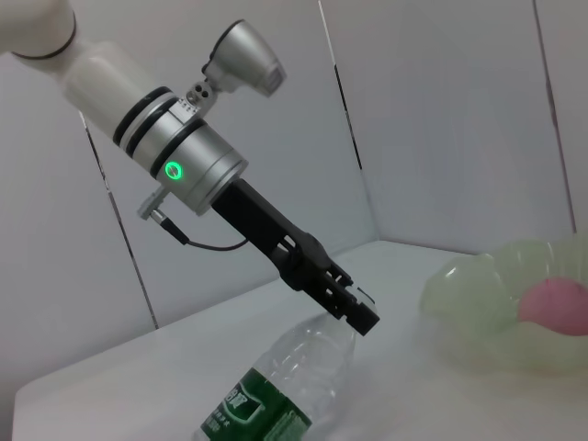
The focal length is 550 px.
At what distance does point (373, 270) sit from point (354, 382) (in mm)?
321

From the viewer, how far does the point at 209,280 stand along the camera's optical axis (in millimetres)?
872

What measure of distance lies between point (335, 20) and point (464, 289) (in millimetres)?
494

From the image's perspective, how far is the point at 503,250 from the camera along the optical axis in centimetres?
60.2

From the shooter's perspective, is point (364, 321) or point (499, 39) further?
point (499, 39)

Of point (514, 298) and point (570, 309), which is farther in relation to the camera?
point (514, 298)

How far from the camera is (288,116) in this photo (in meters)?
0.887

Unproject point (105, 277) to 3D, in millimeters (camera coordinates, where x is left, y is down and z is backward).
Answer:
(281, 80, -808)

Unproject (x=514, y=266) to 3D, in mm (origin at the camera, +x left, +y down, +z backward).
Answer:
(-226, 47, -588)

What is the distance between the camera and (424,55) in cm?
72.6

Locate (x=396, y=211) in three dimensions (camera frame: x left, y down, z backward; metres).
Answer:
(-0.157, -0.016, -0.903)

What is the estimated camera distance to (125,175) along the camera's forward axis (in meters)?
0.801

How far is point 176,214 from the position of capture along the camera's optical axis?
0.837 metres

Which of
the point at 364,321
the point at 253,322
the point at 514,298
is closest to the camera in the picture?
the point at 364,321

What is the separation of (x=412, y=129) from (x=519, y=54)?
0.705ft

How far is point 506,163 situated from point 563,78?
12.8 cm

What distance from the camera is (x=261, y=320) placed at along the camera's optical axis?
74.8cm

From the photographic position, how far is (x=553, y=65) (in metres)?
0.569

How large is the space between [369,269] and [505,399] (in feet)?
1.348

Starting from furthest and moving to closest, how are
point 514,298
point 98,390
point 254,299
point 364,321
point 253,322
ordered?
1. point 254,299
2. point 253,322
3. point 98,390
4. point 514,298
5. point 364,321

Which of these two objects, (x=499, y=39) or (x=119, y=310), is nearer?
(x=499, y=39)

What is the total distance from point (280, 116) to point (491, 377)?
54.5 cm

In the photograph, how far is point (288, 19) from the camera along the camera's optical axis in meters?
0.867
